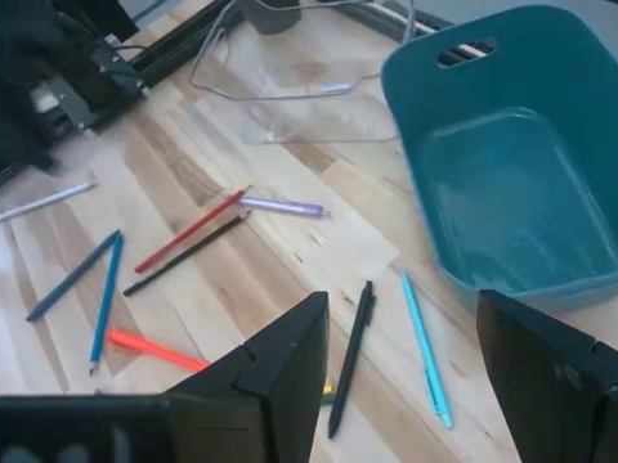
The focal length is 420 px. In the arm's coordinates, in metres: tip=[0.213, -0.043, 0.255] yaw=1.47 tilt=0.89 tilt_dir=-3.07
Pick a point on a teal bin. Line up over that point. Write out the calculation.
Teal bin: pixel (569, 198)
Spot straight below the gripper: (445, 416)
Gap right in the image ≈ 0.139 m
Gap up in the image ≈ 0.194 m
Image right, in the arm's axes = (cos(yaw), sin(yaw)) = (cos(1.47), sin(1.47)) = (0.101, 0.995)
Image up, in the arm's axes = (-sin(yaw), cos(yaw)) = (-0.995, 0.101)
Move = gap right · image right + gap up · image up = 0.139 · (0.101, 0.995) + 0.194 · (-0.995, 0.101) = (-0.179, 0.158) m
New position = tip + move = (0.213, -0.043) + (-0.179, 0.158) = (0.034, 0.115) m
Length of the move = √((-0.179)² + 0.158²) = 0.239 m
Lined up before the move (within 0.02 m)? 0.239 ≥ 0.02, so no
